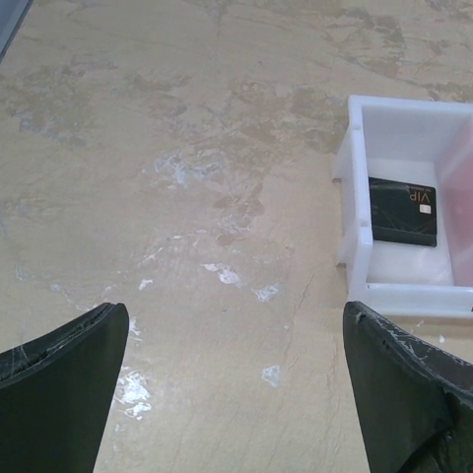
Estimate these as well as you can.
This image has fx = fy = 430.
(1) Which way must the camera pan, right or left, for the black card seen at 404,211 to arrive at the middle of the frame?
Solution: right
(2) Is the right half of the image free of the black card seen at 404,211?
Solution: no
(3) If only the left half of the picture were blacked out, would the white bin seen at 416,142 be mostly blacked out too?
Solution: no
